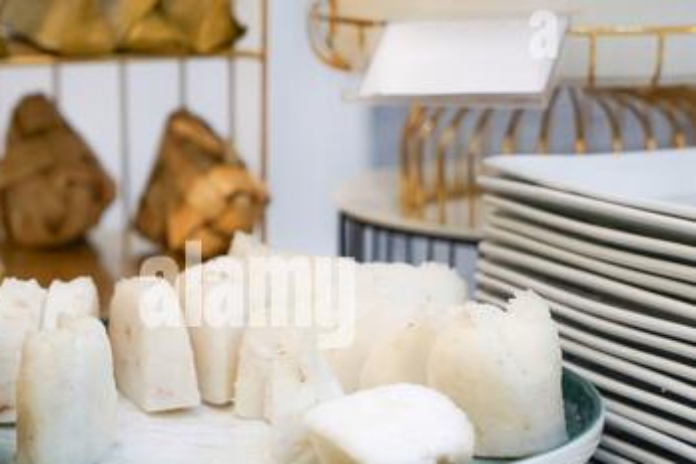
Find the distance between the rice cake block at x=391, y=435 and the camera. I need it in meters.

0.934 meters.

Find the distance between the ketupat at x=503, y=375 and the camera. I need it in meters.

0.991 meters.

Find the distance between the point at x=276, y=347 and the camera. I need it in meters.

1.005 meters.

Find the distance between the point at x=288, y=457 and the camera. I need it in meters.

0.954 meters.

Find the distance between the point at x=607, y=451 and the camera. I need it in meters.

1.096 meters.

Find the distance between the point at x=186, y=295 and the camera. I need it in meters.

1.036 meters.

